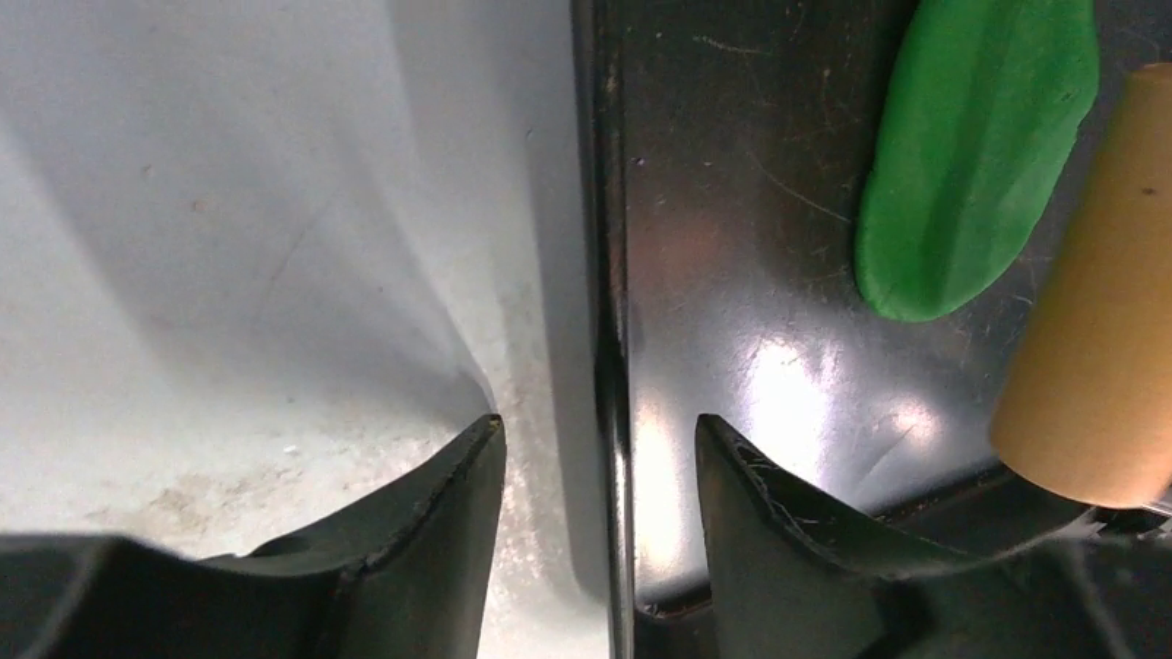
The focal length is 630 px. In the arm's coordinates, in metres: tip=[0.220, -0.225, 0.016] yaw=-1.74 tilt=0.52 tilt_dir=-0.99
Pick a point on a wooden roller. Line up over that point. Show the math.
Wooden roller: pixel (1114, 386)
Spot straight below the gripper: (581, 400)
Error right in the picture ≈ 0.105 m
Error up in the picture ≈ 0.014 m
Picture right, in the arm's axes = (cos(yaw), sin(yaw)) = (cos(-1.74), sin(-1.74)) = (-0.168, -0.986)
Picture up, in the arm's axes = (-sin(yaw), cos(yaw)) = (0.986, -0.168)
Move = error right · picture right + error up · picture up = 0.105 · (-0.168, -0.986) + 0.014 · (0.986, -0.168) = (-0.004, -0.106) m
Goal = tip + move = (0.220, -0.225) + (-0.004, -0.106) = (0.216, -0.331) m
Length of the move = √((-0.004)² + (-0.106)²) = 0.106 m
Already lined up (within 0.02 m)? 0.106 ≥ 0.02, so no
